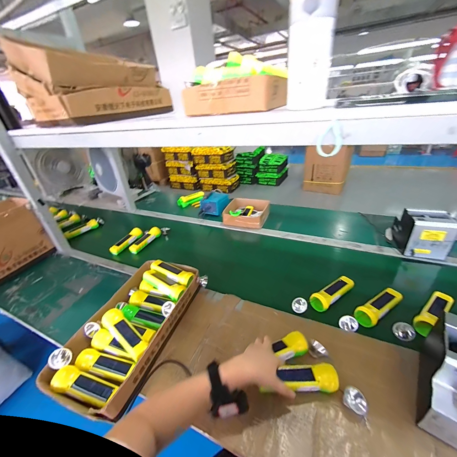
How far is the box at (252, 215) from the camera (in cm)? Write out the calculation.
Edges: (222, 212), (268, 215)
Actual size ≈ 24.6 cm
Apparent size = sqrt((268 - 222)^2 + (215 - 212)^2) = 46 px
Focal length ≈ 220 px
Distance = focal length * actual size / apparent size = 220 * 24.6 / 46 = 117.7 cm
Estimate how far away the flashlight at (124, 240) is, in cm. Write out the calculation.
Edges: (111, 253), (141, 229)
Actual size ≈ 19.0 cm
Apparent size = sqrt((141 - 111)^2 + (253 - 229)^2) = 38 px
Distance = focal length * actual size / apparent size = 220 * 19.0 / 38 = 110.0 cm
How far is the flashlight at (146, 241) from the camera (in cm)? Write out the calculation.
Edges: (129, 251), (160, 228)
Actual size ≈ 18.0 cm
Apparent size = sqrt((160 - 129)^2 + (251 - 228)^2) = 39 px
Distance = focal length * actual size / apparent size = 220 * 18.0 / 39 = 101.5 cm
